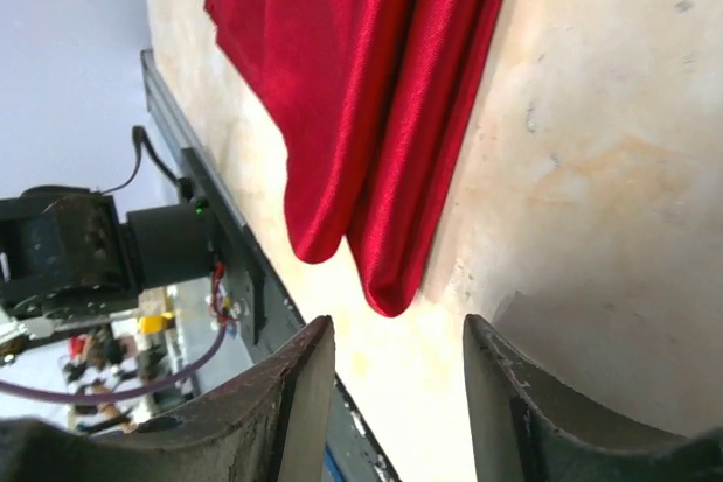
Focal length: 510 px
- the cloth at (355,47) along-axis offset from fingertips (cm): 5.9
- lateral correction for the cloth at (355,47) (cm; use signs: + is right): -1.2
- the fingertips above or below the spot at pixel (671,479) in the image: above
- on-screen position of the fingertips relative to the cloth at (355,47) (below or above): below
